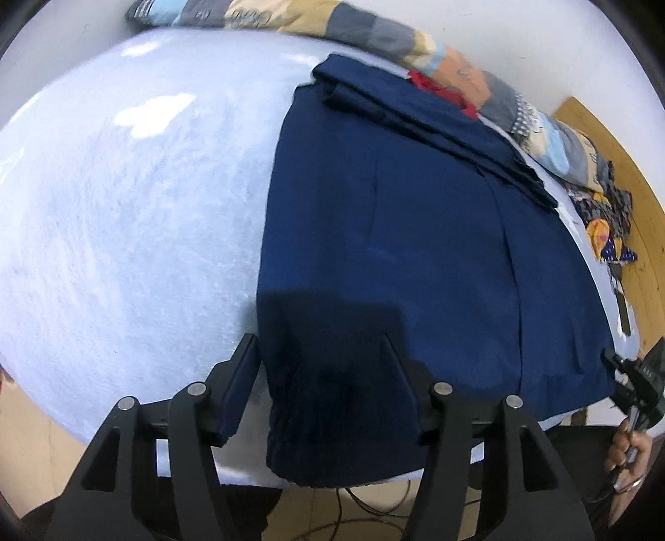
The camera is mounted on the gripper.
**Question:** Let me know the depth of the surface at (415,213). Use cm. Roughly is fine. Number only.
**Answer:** 18

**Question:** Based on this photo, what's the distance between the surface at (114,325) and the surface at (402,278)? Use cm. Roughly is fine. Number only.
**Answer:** 16

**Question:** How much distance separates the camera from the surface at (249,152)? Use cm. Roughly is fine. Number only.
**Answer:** 17

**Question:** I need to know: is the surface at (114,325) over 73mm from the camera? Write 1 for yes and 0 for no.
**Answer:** 1

